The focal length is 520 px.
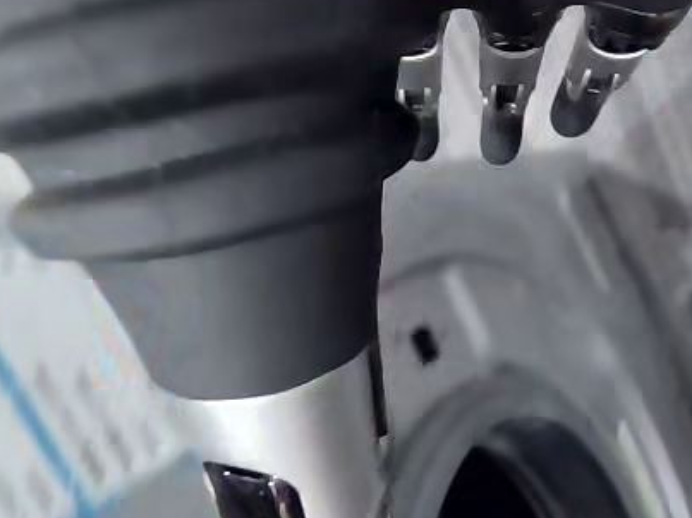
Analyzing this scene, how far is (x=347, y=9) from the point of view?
52 mm

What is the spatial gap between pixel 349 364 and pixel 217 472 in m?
0.021

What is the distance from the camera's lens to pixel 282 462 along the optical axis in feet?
0.207

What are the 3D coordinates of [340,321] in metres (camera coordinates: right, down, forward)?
(0.000, 0.007, 0.062)

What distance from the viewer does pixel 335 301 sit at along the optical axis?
61 millimetres

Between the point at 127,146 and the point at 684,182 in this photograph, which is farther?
the point at 684,182

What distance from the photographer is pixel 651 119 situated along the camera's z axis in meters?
0.517

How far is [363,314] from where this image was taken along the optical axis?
65 millimetres

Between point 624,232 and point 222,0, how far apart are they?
60.0cm

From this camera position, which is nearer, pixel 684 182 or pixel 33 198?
pixel 33 198

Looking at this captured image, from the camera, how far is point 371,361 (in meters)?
0.069

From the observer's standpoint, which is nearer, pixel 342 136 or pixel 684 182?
pixel 342 136

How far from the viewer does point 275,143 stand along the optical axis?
0.175 feet

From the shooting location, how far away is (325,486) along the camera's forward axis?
0.066 m

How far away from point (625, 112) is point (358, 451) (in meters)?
0.580

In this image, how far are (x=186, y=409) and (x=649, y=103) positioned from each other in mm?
591

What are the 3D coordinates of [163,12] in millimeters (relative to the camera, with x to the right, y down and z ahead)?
(-15, -21, 47)

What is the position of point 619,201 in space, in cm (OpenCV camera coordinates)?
(30.3, -6.5, 54.8)

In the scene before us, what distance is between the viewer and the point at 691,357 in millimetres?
540
